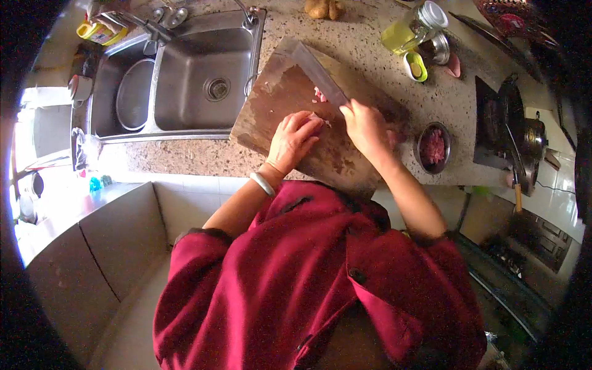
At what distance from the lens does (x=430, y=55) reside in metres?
0.410

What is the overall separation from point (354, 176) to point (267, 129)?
0.771ft

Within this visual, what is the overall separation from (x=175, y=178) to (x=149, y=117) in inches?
32.37

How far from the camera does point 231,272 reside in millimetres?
178

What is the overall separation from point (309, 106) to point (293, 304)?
38.3 cm

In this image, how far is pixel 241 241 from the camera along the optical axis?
8.75 inches

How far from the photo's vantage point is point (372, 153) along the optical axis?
292 millimetres

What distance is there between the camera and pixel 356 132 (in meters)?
0.302

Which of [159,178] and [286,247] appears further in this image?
[159,178]

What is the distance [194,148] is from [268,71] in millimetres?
268

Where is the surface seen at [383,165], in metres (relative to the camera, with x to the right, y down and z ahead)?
(0.134, -0.016, 0.284)

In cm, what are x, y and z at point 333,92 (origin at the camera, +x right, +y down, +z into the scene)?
(7.7, -19.3, 40.5)

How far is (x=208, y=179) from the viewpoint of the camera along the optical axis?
1161mm

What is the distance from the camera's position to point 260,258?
19.2 centimetres

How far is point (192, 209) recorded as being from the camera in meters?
1.216

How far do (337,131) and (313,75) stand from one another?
0.142 m

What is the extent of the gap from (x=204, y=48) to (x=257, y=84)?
0.400 m

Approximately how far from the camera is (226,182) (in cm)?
118.8

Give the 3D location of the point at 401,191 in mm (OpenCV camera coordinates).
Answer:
(169, 26, 285)
